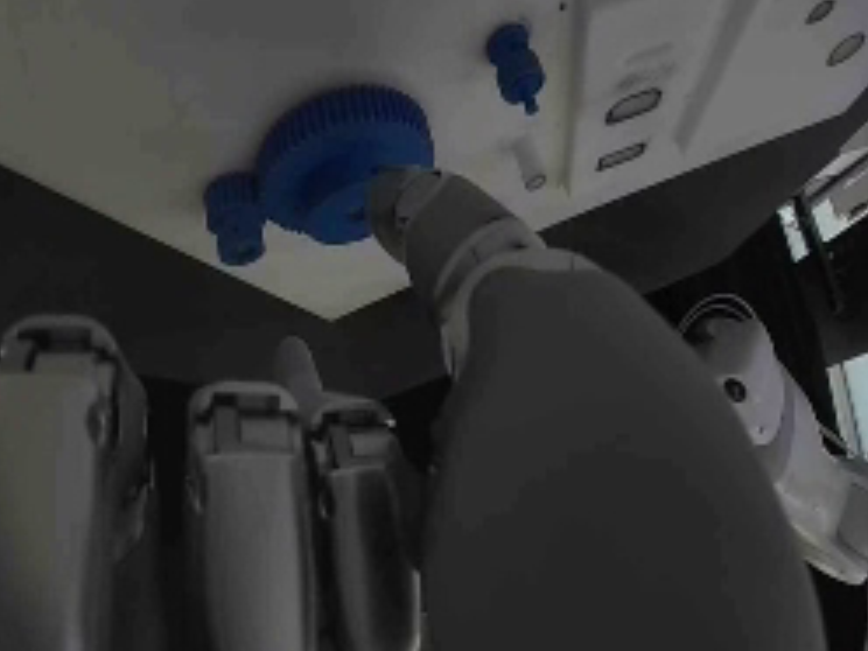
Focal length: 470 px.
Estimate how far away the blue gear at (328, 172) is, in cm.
13.7
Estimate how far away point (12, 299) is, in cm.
15.7
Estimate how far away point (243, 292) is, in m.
0.237
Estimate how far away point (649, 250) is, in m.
0.423
